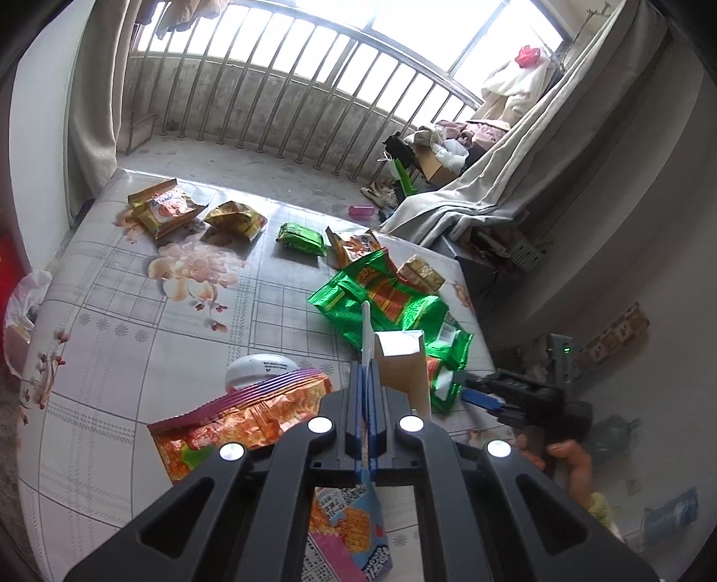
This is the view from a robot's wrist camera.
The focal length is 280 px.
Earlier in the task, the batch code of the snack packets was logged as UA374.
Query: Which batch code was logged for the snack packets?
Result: Batch code UA374
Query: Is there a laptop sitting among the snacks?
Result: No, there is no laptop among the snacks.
Query: Which one is closer to the lens, the point at column 459, row 141 or the small green packet at column 302, row 238, in this image?
Result: the small green packet at column 302, row 238
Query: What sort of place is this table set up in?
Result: It stands indoors next to a balcony with a metal railing and bright windows.
Query: I'm checking: the orange-and-pink snack bag at column 251, row 415 further than 38 centimetres from the camera? Write 1 for yes and 0 for no.
Result: 0
Query: Please compare the flowered table at column 132, row 315 and the point at column 209, row 160 and say which is nearer to the camera.
Result: the flowered table at column 132, row 315
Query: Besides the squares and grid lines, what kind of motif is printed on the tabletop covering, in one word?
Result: Flowers
